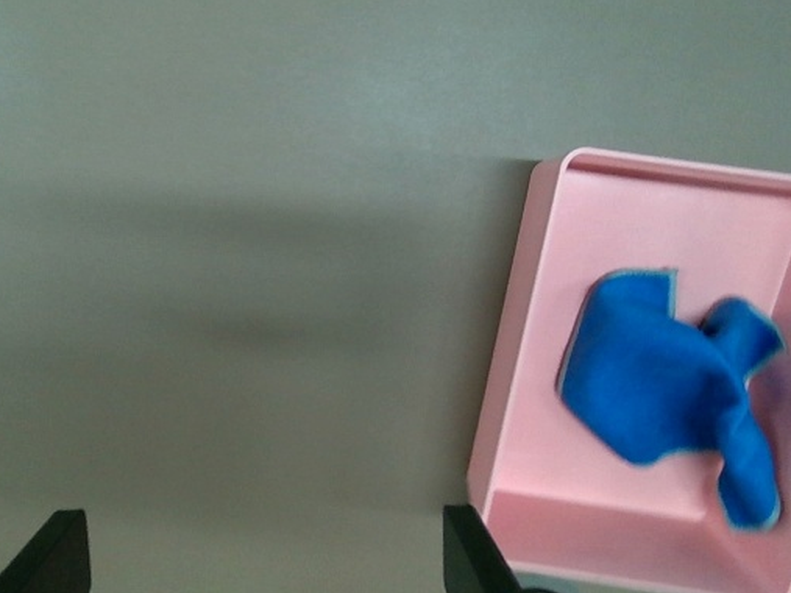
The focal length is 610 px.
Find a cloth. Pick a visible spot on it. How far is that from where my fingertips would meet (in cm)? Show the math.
Where the fingertips would meet: at (268, 515), depth ≈ 16.4 cm
Cloth: at (663, 387), depth ≈ 49.2 cm
Forward = object depth - fingertip depth = 49.2 - 16.4 = 32.8 cm
Right of the fingertips ≈ 30.3 cm
Down from the fingertips ≈ 1.6 cm
Distance = sqrt(forward^2 + right^2 + down^2) = sqrt(32.8^2 + 30.3^2 + 1.6^2) = 44.7 cm
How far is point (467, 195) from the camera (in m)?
0.509
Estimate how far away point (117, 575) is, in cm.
62.5
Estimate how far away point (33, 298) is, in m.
0.561
